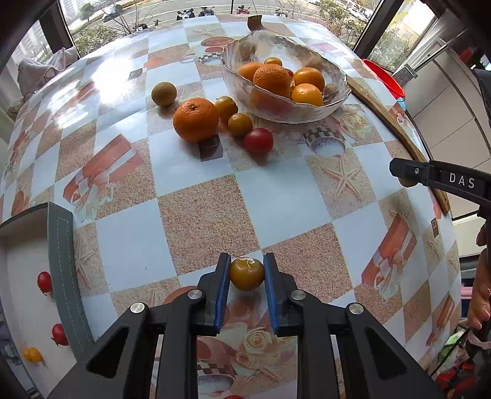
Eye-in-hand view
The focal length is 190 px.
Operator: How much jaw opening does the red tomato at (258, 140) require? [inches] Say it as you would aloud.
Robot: One inch.
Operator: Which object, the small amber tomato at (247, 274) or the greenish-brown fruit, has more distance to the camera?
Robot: The greenish-brown fruit.
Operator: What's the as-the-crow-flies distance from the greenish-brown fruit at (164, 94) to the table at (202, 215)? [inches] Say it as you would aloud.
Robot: Five inches.
